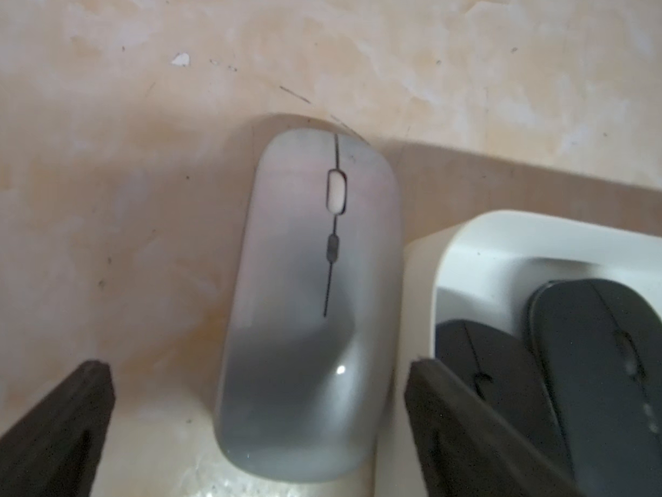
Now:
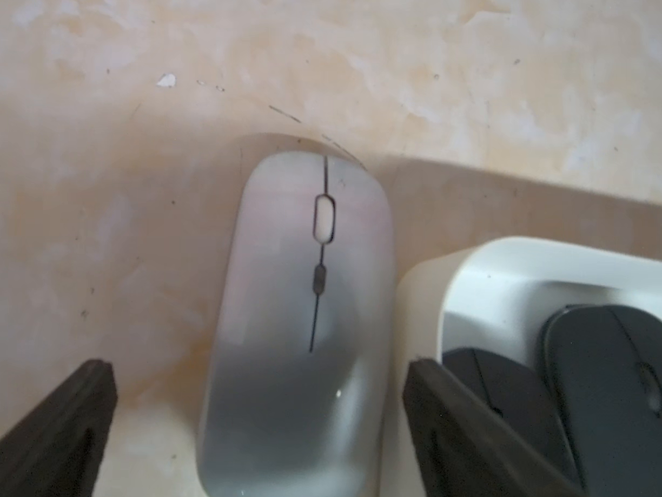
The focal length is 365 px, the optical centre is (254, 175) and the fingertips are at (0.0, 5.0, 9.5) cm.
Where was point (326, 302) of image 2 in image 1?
[339, 269]
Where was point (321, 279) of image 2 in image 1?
[334, 248]
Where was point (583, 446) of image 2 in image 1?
[566, 407]
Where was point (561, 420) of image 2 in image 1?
[545, 384]
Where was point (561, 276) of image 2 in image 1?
[546, 253]
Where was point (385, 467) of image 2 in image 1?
[381, 440]
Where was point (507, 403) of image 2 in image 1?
[496, 371]
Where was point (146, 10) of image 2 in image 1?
out of view
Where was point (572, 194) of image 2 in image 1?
[564, 177]
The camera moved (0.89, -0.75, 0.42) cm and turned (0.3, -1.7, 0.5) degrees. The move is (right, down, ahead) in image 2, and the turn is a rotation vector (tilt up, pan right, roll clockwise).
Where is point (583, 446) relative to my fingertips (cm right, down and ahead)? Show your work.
In image 1: (566, 407)
Lens distortion: small
Corrected for the turn = (566, 407) rotated by (-0.3, 1.7, -0.5) degrees = (588, 413)
Shift in y = 413 - 446 = -33 px
Pixels from centre = 413 - 175 = 238 px
Depth = (focal length * move down - pixels from centre * move ahead) / shift = (365 * (-0.75) - 238 * 0.42) / (-33) = (-273.75 - 99.96) / (-33) = -373.71 / (-33) = 11.3 cm
Right of the camera ≈ 10.3 cm
Down from the camera ≈ 7.9 cm
From the fingertips = (right, down, depth) - fingertips = (10.3, 7.9, 11.3) - (0.0, 5.0, 9.5) = (10.3, 2.9, 1.8) cm
Is that point where the fingertips would close? no
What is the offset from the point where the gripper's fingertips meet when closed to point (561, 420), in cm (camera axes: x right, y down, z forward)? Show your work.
In image 1: (545, 384)
Lens distortion: small
Corrected for the turn = (545, 384) rotated by (-0.3, 1.7, -0.5) degrees = (566, 389)
Shift in y = 389 - 420 = -31 px
Pixels from centre = 389 - 175 = 214 px
Depth = (focal length * move down - pixels from centre * move ahead) / shift = (365 * (-0.75) - 214 * 0.42) / (-31) = (-273.75 - 89.88) / (-31) = -363.63 / (-31) = 11.7 cm
Right of the camera ≈ 9.9 cm
Down from the camera ≈ 7.4 cm
From the fingertips = (right, down, depth) - fingertips = (9.9, 7.4, 11.7) - (0.0, 5.0, 9.5) = (9.9, 2.4, 2.2) cm
Is that point where the fingertips would close? no
